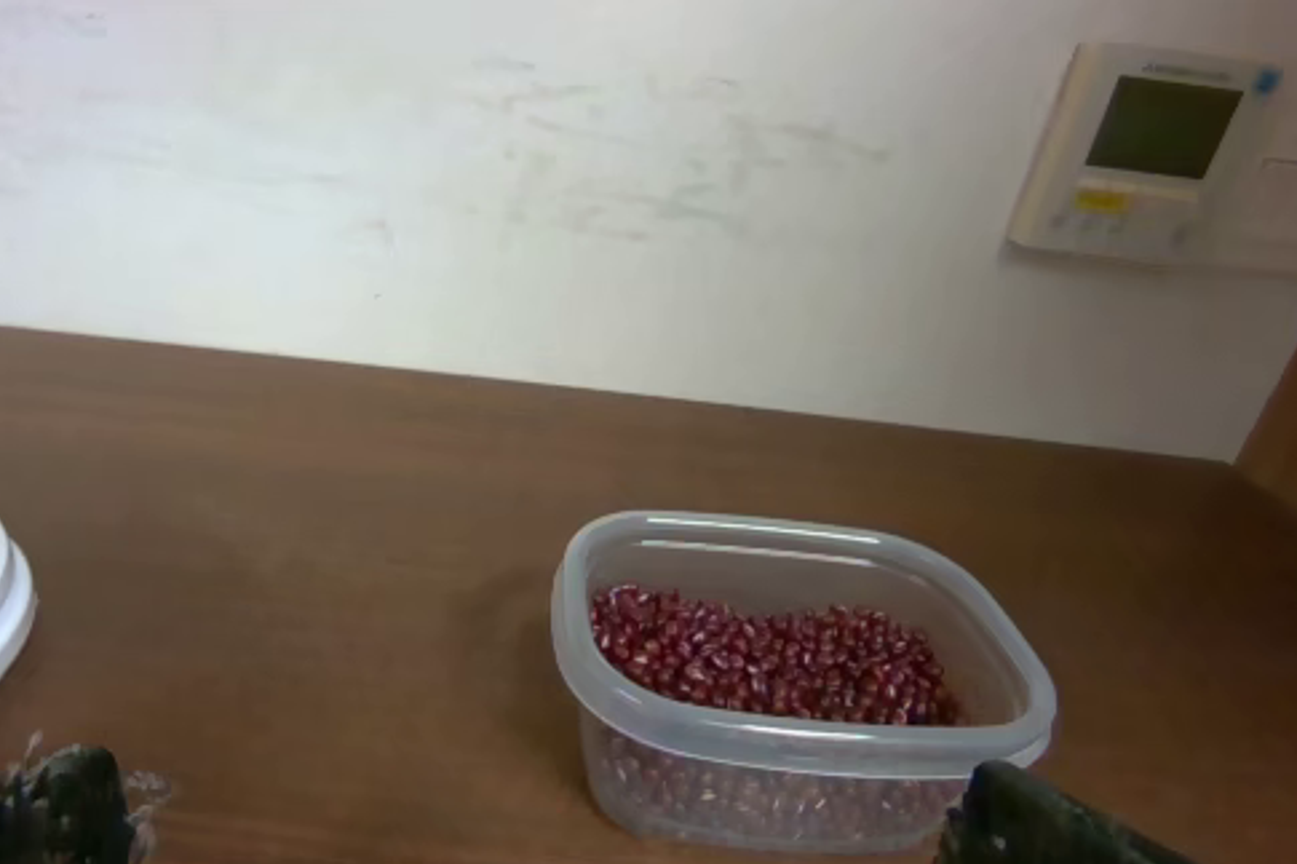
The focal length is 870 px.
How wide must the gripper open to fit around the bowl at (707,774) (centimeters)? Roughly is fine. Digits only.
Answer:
16
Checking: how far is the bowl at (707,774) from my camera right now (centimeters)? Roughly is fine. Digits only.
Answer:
27
